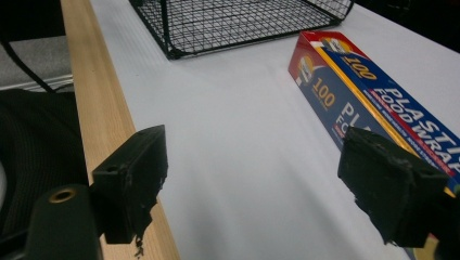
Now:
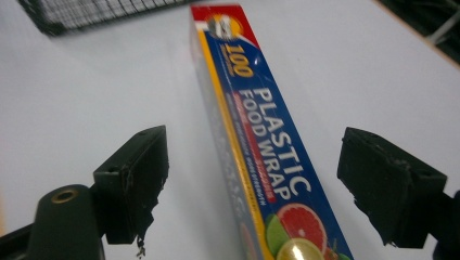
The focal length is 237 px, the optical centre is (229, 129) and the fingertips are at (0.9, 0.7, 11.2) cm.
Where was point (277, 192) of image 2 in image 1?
[451, 167]
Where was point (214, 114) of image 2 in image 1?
[343, 111]
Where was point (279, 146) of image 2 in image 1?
[430, 131]
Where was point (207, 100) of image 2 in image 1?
[325, 106]
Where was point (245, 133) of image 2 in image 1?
[395, 120]
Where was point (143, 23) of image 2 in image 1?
[243, 52]
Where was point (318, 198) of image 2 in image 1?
out of view
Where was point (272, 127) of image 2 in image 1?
[416, 116]
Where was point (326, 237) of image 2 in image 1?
out of view
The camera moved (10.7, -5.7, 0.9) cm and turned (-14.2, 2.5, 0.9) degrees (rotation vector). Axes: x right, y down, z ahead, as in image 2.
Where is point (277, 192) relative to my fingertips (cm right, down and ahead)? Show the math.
In image 1: (451, 167)
Lens distortion: small
With the camera's turn undone = (451, 167) rotated by (14.2, -2.5, -0.9) degrees = (431, 104)
Parallax in x = 431 − 277 = 154 px
Pixels from centre = 431 − 229 = 202 px
Depth = (focal length × move right − pixels from centre × move ahead) ÷ parallax = (237 × 10.7 − 202 × 0.9) ÷ 154 = (2535.9 − 181.8) ÷ 154 = 2354.1 ÷ 154 = 15.3 cm
Right of the camera = (x − centre x) × depth ÷ focal length = (277 − 229) × 15.3 ÷ 237 = 3.1 cm
Down from the camera = (y − centre y) × depth ÷ focal length = (192 − 129) × 15.3 ÷ 237 = 4.1 cm
Offset = (right, down, depth) − fingertips = (3.1, 4.1, 15.3) − (0.9, 0.7, 11.2) = (2.2, 3.4, 4.1) cm
Between the fingers? no
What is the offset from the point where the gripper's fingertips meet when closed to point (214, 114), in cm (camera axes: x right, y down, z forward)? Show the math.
In image 1: (343, 111)
Lens distortion: small
With the camera's turn undone = (343, 111) rotated by (14.2, -2.5, -0.9) degrees = (335, 49)
Parallax in x = 335 − 214 = 121 px
Pixels from centre = 335 − 229 = 106 px
Depth = (focal length × move right − pixels from centre × move ahead) ÷ parallax = (237 × 10.7 − 106 × 0.9) ÷ 121 = (2535.9 − 95.4) ÷ 121 = 2440.5 ÷ 121 = 20.2 cm
Right of the camera = (x − centre x) × depth ÷ focal length = (214 − 229) × 20.2 ÷ 237 = -1.3 cm
Down from the camera = (y − centre y) × depth ÷ focal length = (114 − 129) × 20.2 ÷ 237 = -1.3 cm
Offset = (right, down, depth) − fingertips = (-1.3, -1.3, 20.2) − (0.9, 0.7, 11.2) = (-2.2, -2.0, 9.0) cm
Between the fingers? no
